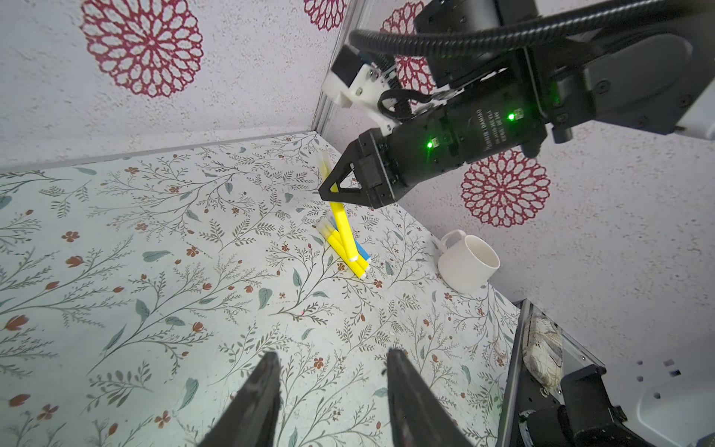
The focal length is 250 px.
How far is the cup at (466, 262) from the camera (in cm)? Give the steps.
True size ≈ 13.3 cm
Edge pixels: (442, 238), (485, 282)
Apparent size = √((485 - 442)² + (282 - 238)²) = 62 px
Depth = focal length · true size / apparent size = 250 · 13.3 / 62 = 53.6 cm
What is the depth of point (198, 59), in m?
0.47
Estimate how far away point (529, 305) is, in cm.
60.6
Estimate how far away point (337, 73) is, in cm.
24.4
